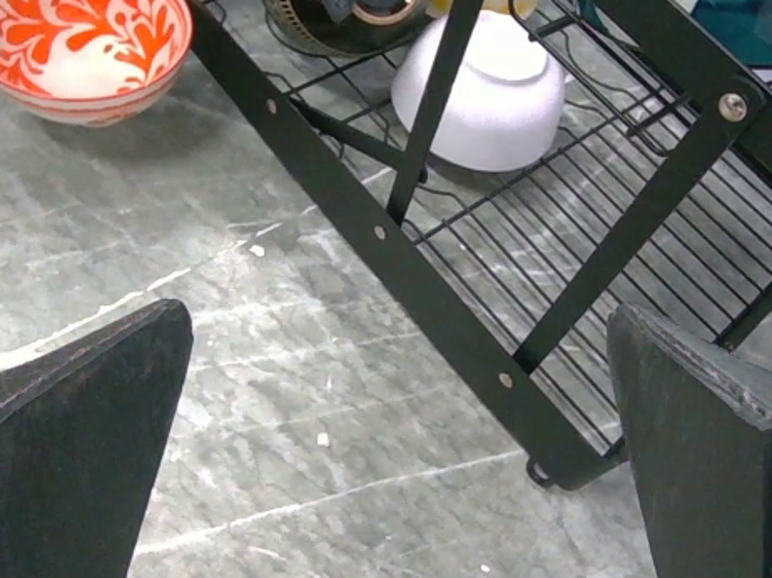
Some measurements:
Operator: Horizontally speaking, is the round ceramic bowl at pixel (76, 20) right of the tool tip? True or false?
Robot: False
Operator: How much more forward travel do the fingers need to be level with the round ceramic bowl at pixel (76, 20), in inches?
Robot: About 11.4 in
